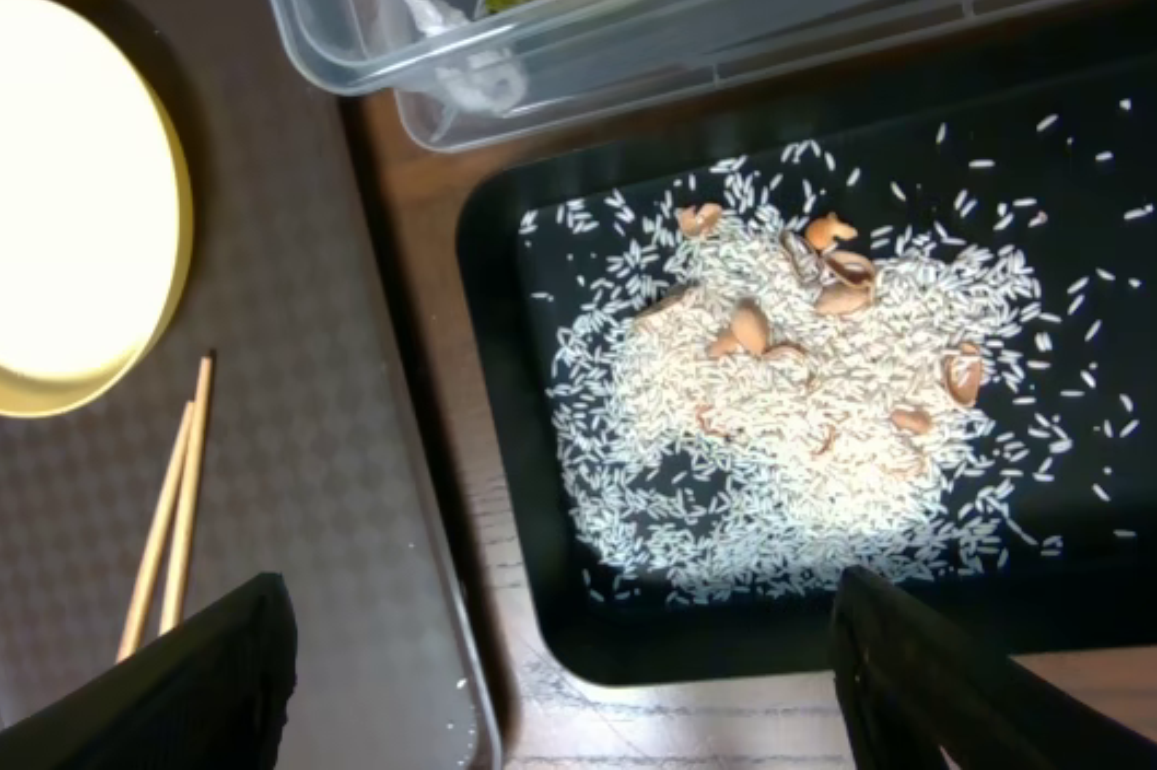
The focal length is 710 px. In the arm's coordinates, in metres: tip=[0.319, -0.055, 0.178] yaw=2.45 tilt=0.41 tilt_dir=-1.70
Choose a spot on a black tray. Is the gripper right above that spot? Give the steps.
Black tray: at (1151, 587)
Going straight down, the gripper lands at: (658, 424)
Gap right in the image ~ 0.165 m
Gap up in the image ~ -0.046 m
Image right, in the arm's axes = (cos(yaw), sin(yaw)) = (cos(2.45), sin(2.45)) = (-0.770, 0.638)
Image up, in the arm's axes = (-sin(yaw), cos(yaw)) = (-0.638, -0.770)
Move = gap right * image right + gap up * image up = 0.165 * (-0.770, 0.638) + (-0.046) * (-0.638, -0.770) = (-0.098, 0.141) m
Target = tip + move = (0.319, -0.055) + (-0.098, 0.141) = (0.221, 0.086) m
Distance to move = sqrt((-0.098)**2 + 0.141**2) = 0.172 m
Lined up (within 0.02 m)? 0.172 >= 0.02, so no
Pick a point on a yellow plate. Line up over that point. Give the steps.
Yellow plate: at (22, 189)
Going straight down, the gripper lands at: (658, 424)
Gap right in the image ~ -0.298 m
Gap up in the image ~ 0.100 m
Image right, in the arm's axes = (cos(yaw), sin(yaw)) = (cos(2.45), sin(2.45)) = (-0.770, 0.638)
Image up, in the arm's axes = (-sin(yaw), cos(yaw)) = (-0.638, -0.770)
Move = gap right * image right + gap up * image up = -0.298 * (-0.770, 0.638) + 0.100 * (-0.638, -0.770) = (0.166, -0.267) m
Target = tip + move = (0.319, -0.055) + (0.166, -0.267) = (0.485, -0.322) m
Distance to move = sqrt(0.166**2 + (-0.267)**2) = 0.314 m
Already lined up (within 0.02 m)? 0.314 >= 0.02, so no
